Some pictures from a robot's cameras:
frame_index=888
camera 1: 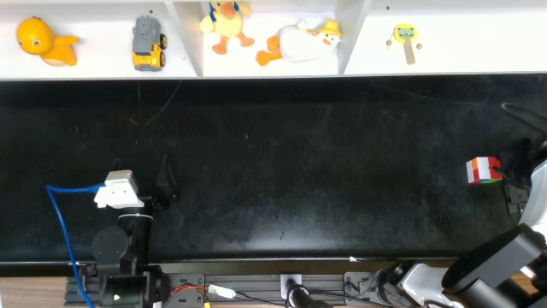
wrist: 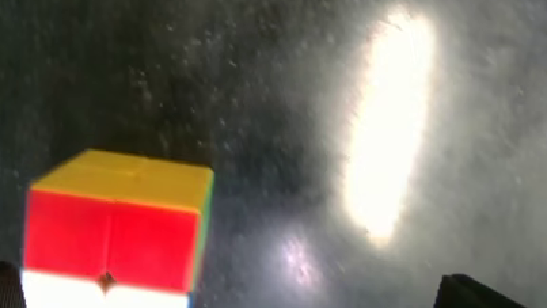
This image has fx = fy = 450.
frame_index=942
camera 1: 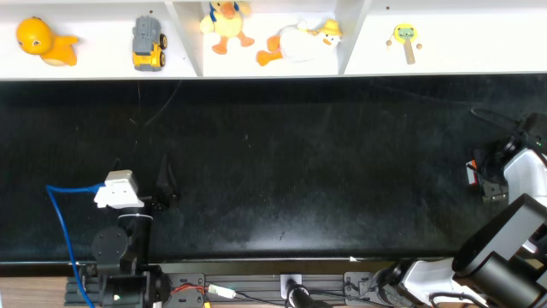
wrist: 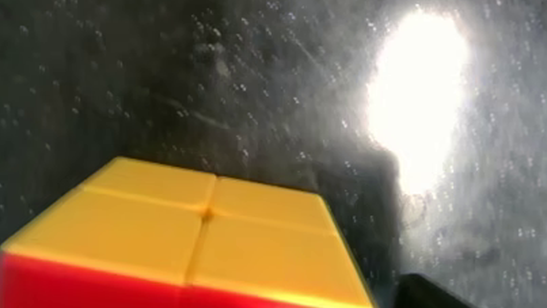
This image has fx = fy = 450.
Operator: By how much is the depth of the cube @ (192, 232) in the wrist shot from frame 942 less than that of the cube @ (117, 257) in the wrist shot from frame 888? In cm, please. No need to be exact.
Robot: 6 cm
